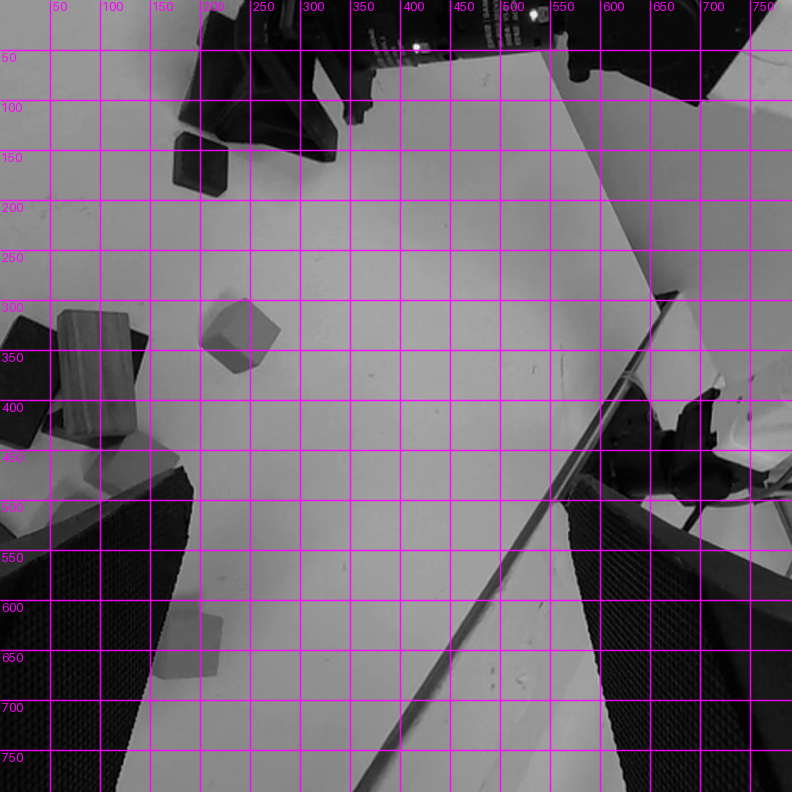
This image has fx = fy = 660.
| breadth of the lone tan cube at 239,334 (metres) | 0.040 |
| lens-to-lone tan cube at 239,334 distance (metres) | 0.376 |
